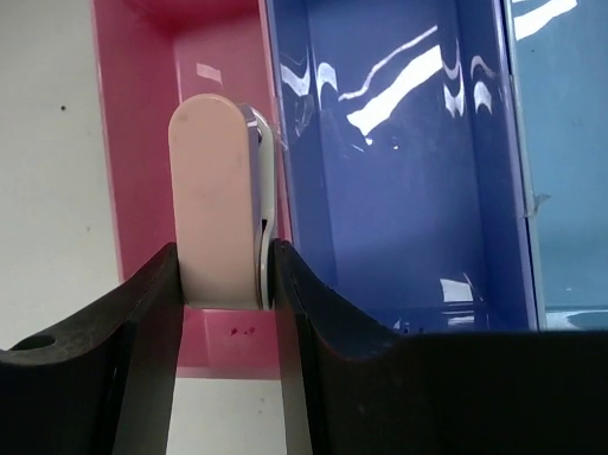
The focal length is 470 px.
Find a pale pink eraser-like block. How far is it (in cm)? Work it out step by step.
Position in the image: (219, 199)
Edges: (220, 94), (226, 309)
Span in pixels = √((226 - 220)² + (309 - 94)²) = 215 px
Physical span ≈ 5.9 cm
Depth = focal length × physical span / span in pixels = 470 × 5.9 / 215 = 12.9 cm
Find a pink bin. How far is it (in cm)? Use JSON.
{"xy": [167, 57], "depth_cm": 24.4}
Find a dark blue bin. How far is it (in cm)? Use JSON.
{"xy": [398, 116], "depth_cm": 21.7}
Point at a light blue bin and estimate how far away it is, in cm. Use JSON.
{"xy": [576, 81], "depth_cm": 19.4}
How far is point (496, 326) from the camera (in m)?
0.195
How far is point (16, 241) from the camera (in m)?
0.297
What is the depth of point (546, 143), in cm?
19.7
